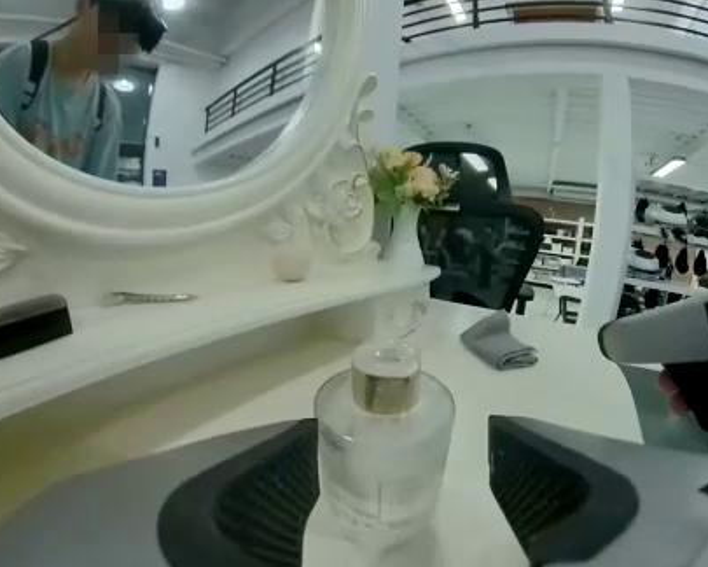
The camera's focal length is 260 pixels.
How much is the distance from the bottle near column 383, row 443 to the spot at pixel column 373, row 261?
0.418 m
camera to the bottle near column 383, row 443 distance pls
The depth is 0.087 m.
Given 0.1 m, is the spot at pixel column 539, row 412 nearer the camera than that?
No.
In three-dimensional space, how far apart are the spot at pixel column 563, row 97 and the spot at pixel column 187, row 161?
~5.423 m
Quick one: depth of the spot at pixel column 189, row 284?
Looks like 0.242 m.
The spot at pixel column 563, row 97 nearer to the lens than the spot at pixel column 226, row 464?
No.
Let me know the depth of the spot at pixel column 520, row 90.
Around 1.870 m.
Give me the range from the camera to the spot at pixel column 373, row 261.
Depth: 0.492 m.
